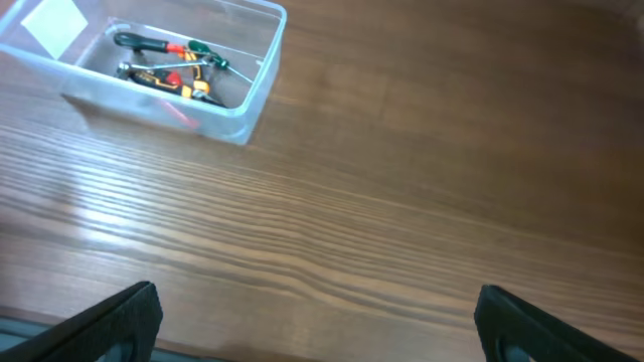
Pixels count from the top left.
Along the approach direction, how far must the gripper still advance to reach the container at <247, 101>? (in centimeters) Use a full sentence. Looking down the gripper's axis, the fingertips are behind the container at <247, 101> by 31.0cm.
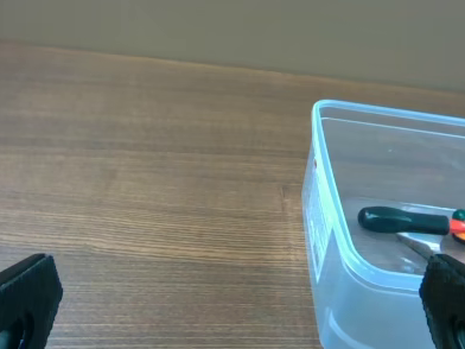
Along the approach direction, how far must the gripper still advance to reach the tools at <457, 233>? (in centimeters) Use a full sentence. Looking down the gripper's axis, the fingertips are behind the tools at <457, 233> by 19.4cm.
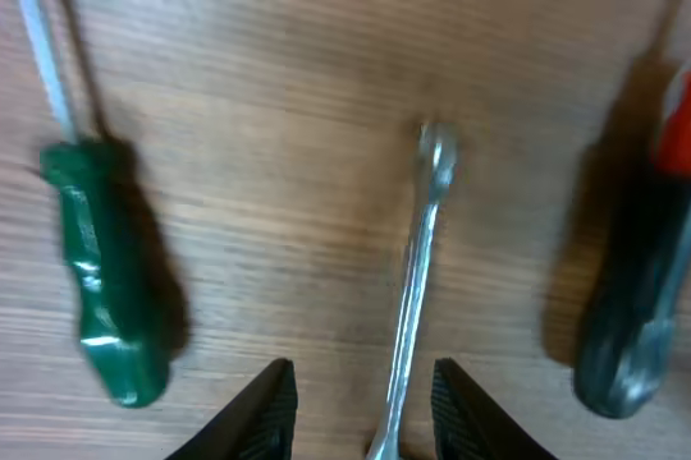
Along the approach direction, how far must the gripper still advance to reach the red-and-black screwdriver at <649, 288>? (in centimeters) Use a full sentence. Looking down the gripper's axis, the fingertips are behind the red-and-black screwdriver at <649, 288> by 1.8cm.
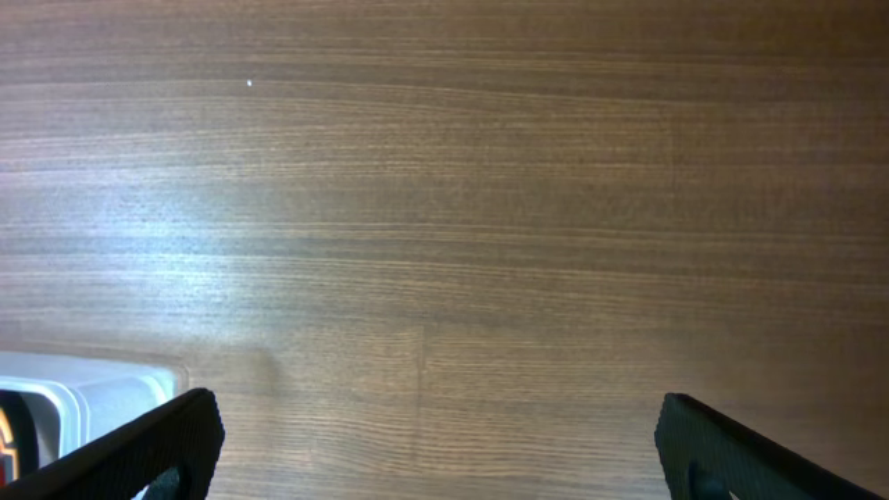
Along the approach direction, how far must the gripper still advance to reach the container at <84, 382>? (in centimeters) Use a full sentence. Looking down the gripper's axis, the fingertips are behind the container at <84, 382> by 18.6cm.
